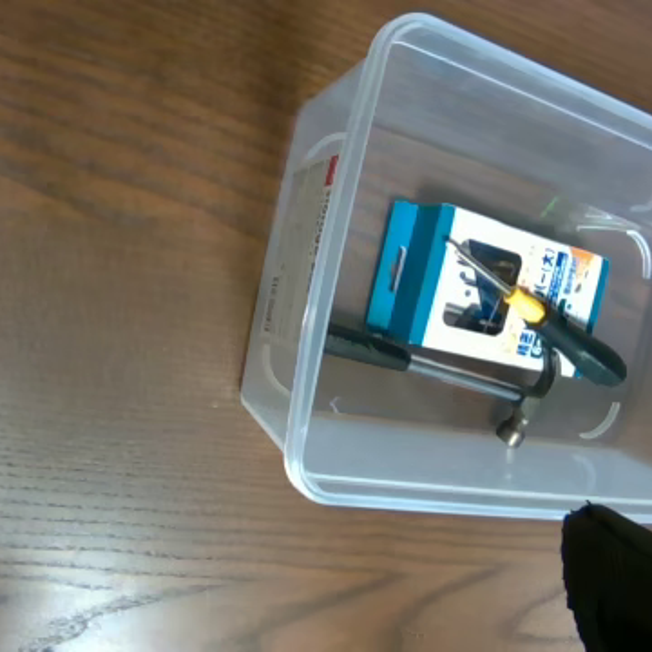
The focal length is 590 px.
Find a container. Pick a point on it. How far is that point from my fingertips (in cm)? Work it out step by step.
Where the fingertips would meet: pixel (278, 535), depth: about 9.5 cm
Container: pixel (450, 125), depth: about 31.7 cm
Ahead = object depth - fingertip depth = 31.7 - 9.5 = 22.2 cm
Right of the fingertips: about 9.0 cm
Down from the fingertips: about -14.3 cm
Straight-line distance = sqrt(ahead^2 + right^2 + down^2) = sqrt(22.2^2 + 9.0^2 + (-14.3)^2) = 27.9 cm
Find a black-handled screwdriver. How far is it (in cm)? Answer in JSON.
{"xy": [591, 354], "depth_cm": 33.7}
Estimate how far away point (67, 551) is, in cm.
28.5
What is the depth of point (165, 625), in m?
0.308
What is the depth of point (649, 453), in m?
0.401
